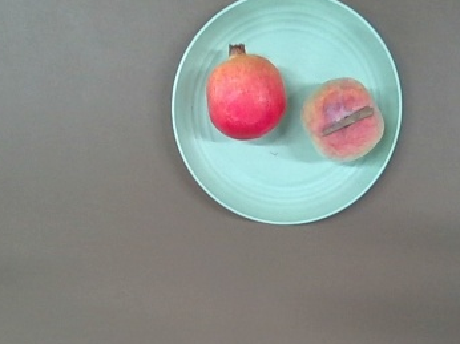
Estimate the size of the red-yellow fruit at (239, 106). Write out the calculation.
Actual span ≈ 7.7 cm
Edges: (224, 133), (267, 60)
Apparent span = √((267 - 224)² + (133 - 60)²) = 85 px
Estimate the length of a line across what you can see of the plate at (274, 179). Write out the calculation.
Actual span ≈ 22.8 cm
Edges: (172, 106), (400, 106)
Apparent span = 400 - 172 = 228 px
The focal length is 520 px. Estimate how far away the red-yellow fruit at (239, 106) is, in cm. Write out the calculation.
Distance = focal length · actual span / apparent span = 520 · 7.7 / 85 = 47.1 cm
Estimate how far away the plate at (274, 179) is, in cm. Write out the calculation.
Distance = focal length · actual span / apparent span = 520 · 22.8 / 228 = 52.0 cm
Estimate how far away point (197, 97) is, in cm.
51.7
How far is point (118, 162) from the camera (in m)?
0.546
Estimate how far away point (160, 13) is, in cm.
51.0
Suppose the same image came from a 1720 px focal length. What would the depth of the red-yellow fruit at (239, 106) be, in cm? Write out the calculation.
Distance = focal length · actual span / apparent span = 1720 · 7.7 / 85 = 155.8 cm
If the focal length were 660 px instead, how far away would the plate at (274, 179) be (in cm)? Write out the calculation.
Distance = focal length · actual span / apparent span = 660 · 22.8 / 228 = 66.0 cm
